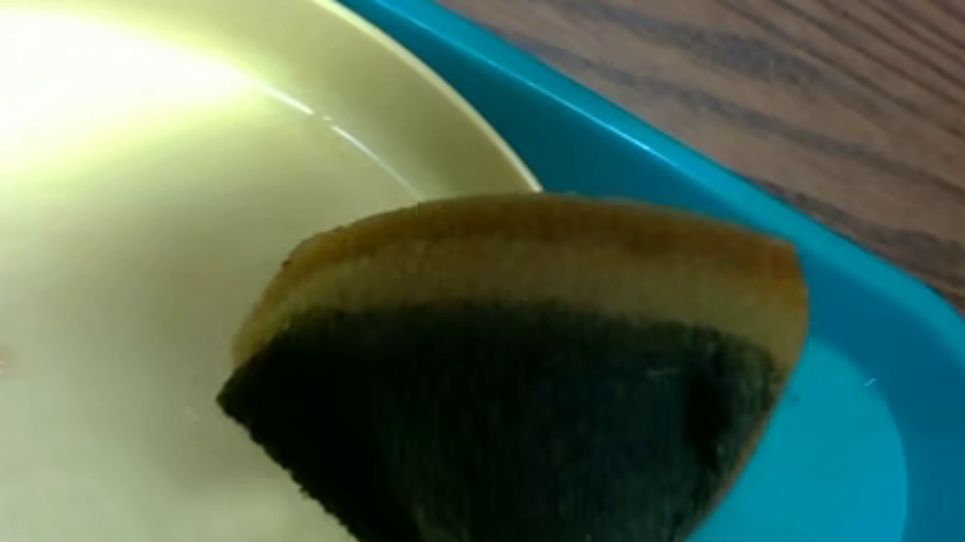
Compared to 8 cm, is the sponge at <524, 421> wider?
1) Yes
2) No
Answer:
2) No
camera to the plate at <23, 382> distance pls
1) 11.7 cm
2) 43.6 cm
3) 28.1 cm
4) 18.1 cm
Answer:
1) 11.7 cm
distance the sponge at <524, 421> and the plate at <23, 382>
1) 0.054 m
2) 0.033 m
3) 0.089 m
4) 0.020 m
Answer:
3) 0.089 m
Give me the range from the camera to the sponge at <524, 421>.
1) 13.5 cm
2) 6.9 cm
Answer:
2) 6.9 cm
